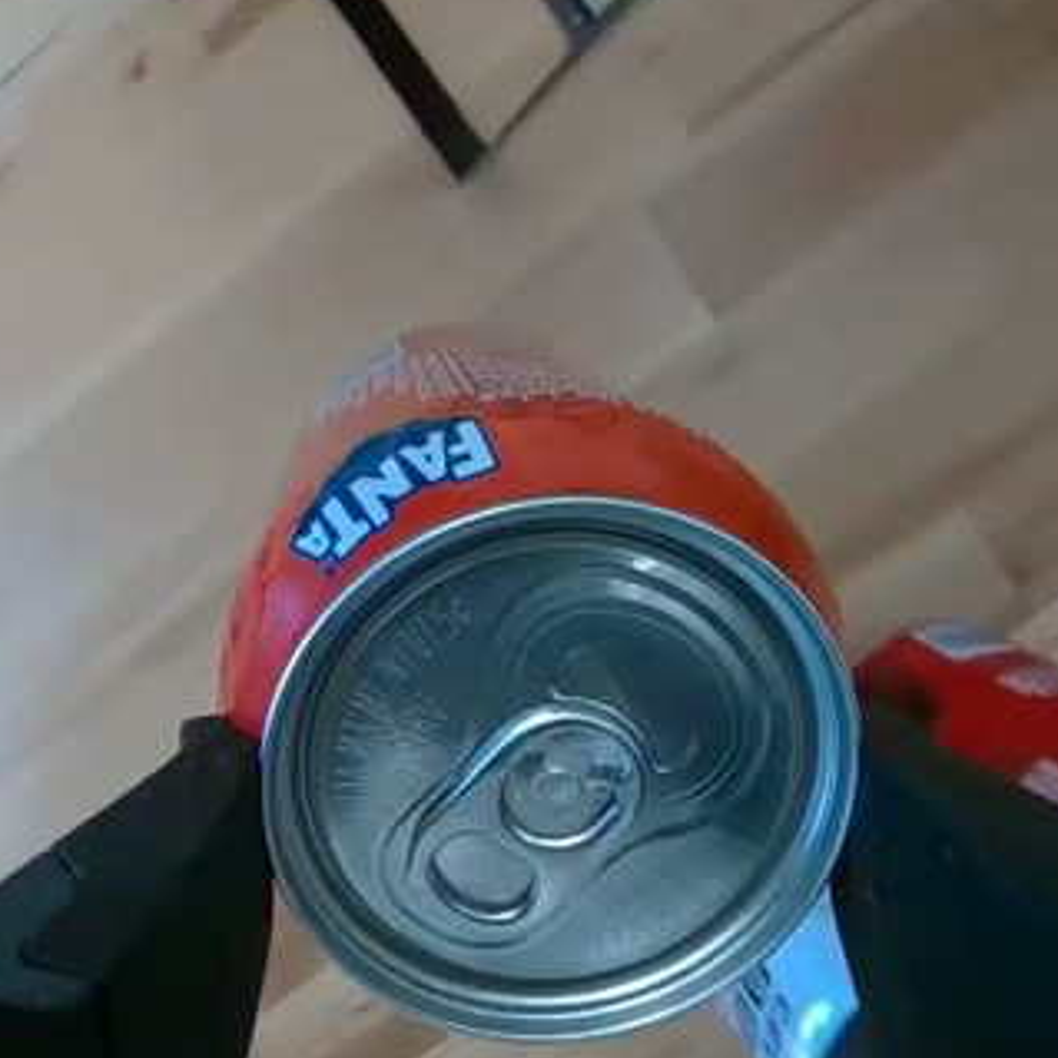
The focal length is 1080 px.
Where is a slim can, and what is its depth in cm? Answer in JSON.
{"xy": [535, 674], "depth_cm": 9.3}
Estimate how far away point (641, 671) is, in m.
0.093
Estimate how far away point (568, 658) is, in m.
0.092
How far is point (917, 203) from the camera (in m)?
0.297
